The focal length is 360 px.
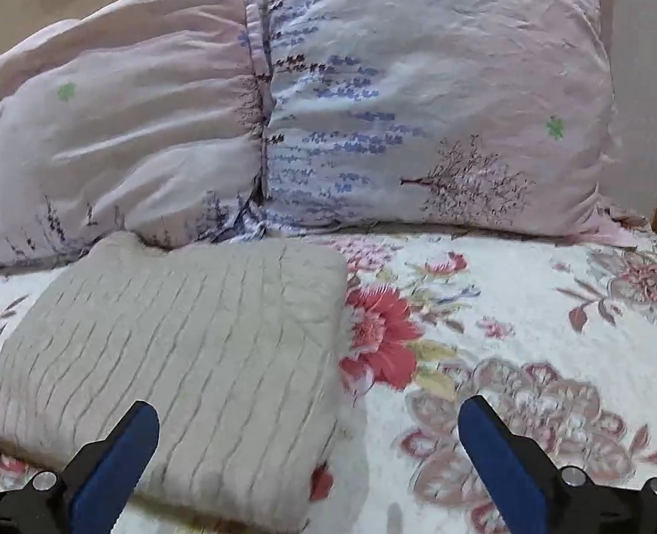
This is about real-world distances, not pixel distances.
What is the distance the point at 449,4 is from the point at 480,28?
1.46 inches

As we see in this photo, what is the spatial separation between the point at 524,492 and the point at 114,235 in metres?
0.399

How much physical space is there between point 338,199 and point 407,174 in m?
0.074

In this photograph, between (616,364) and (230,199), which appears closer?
(616,364)

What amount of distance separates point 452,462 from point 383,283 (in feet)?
0.556

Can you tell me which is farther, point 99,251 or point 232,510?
point 99,251

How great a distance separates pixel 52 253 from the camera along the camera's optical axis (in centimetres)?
37.3

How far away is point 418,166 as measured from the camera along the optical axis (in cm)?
34.1

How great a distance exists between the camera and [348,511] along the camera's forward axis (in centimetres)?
14.3

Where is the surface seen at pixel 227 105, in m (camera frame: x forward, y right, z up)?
(0.347, -0.103, 0.173)

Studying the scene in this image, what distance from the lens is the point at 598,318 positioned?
250 millimetres

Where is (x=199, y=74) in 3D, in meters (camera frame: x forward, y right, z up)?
(0.322, -0.128, 0.203)

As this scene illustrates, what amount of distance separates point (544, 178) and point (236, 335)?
0.330 m

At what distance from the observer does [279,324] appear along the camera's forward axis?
0.202 meters

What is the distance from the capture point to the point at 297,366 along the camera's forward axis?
0.174 meters

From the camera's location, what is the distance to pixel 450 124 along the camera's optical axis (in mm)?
315

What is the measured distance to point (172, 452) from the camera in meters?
0.131

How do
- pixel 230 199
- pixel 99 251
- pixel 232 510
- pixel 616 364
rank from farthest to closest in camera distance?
1. pixel 230 199
2. pixel 99 251
3. pixel 616 364
4. pixel 232 510

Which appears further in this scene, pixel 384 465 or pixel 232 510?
pixel 384 465

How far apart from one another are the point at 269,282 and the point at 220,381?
0.276 ft

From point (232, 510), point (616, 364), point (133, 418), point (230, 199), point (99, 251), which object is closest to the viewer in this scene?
point (133, 418)

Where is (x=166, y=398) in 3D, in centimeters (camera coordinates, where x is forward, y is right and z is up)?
(15.6, -7.9, -6.3)

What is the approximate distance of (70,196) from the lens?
329 millimetres
